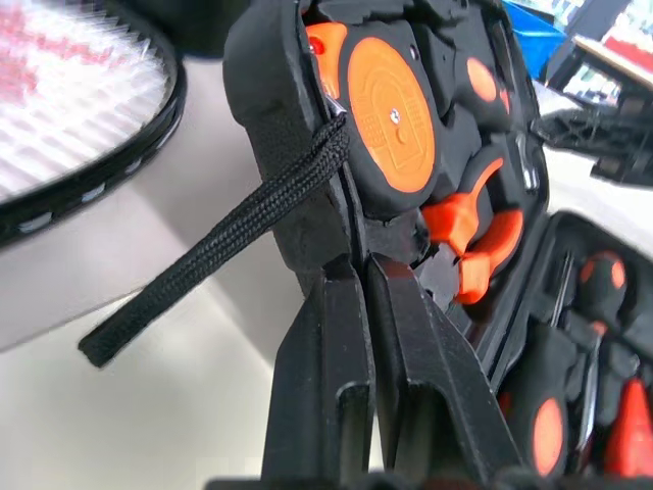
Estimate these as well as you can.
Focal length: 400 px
Between the spot at column 487, row 200 and the spot at column 500, row 360, the one more in the foreground is the spot at column 500, row 360.
Seen from the camera, the spot at column 379, row 86 lies at a depth of 118 mm.
Measured in 3D, the distance from the spot at column 132, row 119 to the spot at column 377, row 33 is 141 mm.
